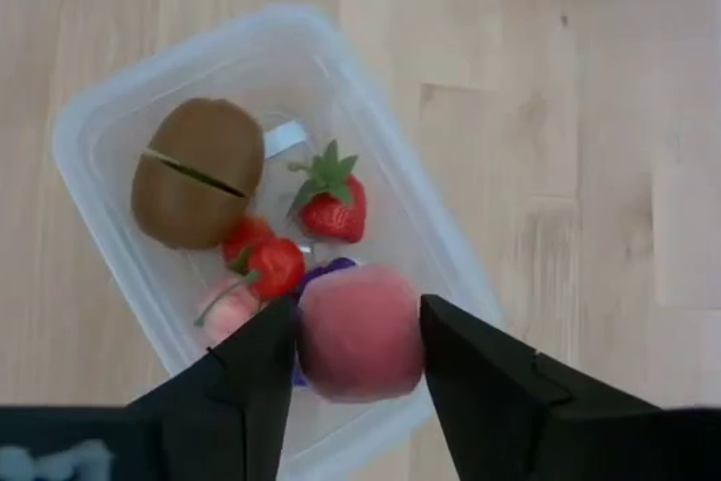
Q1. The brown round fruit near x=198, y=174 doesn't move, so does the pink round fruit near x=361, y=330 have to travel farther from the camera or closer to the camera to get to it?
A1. Farther.

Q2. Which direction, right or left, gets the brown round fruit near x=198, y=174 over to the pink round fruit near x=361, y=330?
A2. Right.

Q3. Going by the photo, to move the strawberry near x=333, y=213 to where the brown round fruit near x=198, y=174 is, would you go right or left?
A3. Left.

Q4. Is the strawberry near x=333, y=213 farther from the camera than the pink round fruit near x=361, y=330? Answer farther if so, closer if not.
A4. Farther.

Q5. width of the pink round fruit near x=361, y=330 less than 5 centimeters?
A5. Yes.

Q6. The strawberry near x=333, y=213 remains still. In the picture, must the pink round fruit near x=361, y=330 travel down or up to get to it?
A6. Up.

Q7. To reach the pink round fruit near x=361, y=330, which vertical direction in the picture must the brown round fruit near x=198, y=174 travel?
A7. Down.

